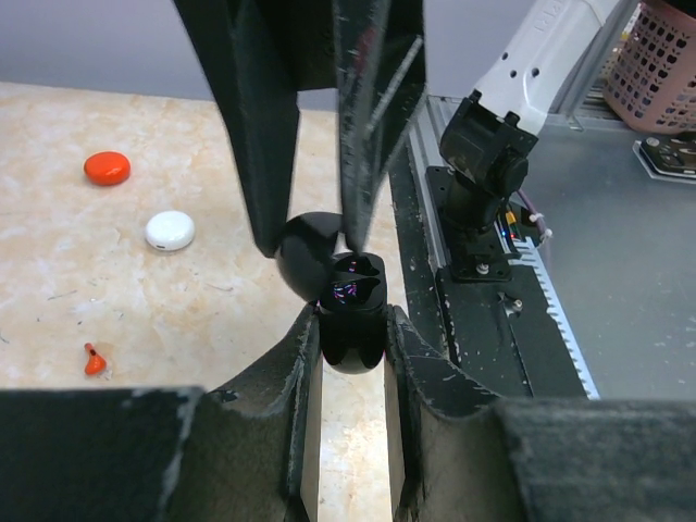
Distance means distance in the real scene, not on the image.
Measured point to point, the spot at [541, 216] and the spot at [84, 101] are 651 millimetres apart.
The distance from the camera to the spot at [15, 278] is 398 millimetres.
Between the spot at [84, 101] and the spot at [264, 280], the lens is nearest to the spot at [264, 280].
